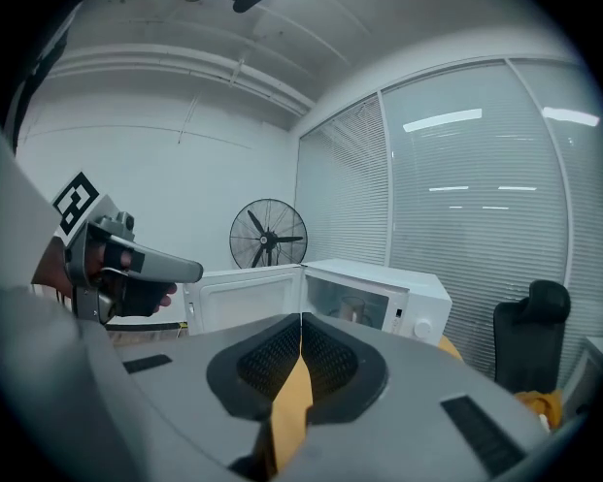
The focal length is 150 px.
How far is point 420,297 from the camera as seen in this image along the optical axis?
0.252m

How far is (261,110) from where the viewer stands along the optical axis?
161.1 centimetres

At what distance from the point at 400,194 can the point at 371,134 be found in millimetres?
578

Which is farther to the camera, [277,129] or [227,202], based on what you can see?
[277,129]

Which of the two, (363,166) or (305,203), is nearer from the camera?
(363,166)

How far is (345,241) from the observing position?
115.8 centimetres

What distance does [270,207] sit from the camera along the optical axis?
53.03 inches

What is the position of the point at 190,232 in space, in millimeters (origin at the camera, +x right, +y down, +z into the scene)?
(-1119, -89, 1281)

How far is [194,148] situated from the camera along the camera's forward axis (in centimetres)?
121.6

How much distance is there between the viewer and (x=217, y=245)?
144.1 centimetres

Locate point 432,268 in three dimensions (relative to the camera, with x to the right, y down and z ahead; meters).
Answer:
(0.734, 0.152, 0.656)

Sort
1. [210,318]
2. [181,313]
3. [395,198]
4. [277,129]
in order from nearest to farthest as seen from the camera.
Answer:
[210,318]
[395,198]
[181,313]
[277,129]

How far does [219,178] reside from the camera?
1.412 meters

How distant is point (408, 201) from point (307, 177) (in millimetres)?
1085

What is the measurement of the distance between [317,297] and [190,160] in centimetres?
174.7

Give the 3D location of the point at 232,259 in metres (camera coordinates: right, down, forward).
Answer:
(-0.767, 0.205, 1.540)

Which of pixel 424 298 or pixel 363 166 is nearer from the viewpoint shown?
pixel 424 298

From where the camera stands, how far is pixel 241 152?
4.993 feet

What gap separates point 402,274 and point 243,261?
1355mm

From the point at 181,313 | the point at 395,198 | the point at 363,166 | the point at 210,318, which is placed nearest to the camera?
the point at 210,318

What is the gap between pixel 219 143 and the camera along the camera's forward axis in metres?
1.366

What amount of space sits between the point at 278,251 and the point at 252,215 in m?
0.432

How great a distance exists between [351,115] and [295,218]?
1127 millimetres
